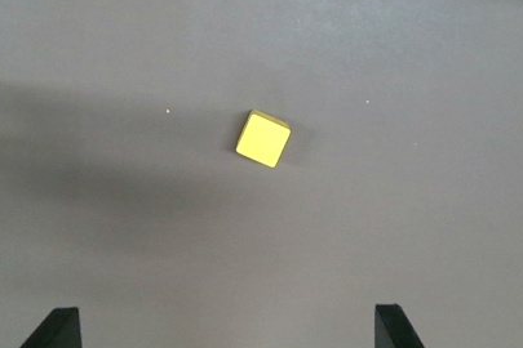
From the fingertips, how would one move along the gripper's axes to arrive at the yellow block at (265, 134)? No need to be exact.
Right by 1 inch / up by 0 inches / forward by 16 inches
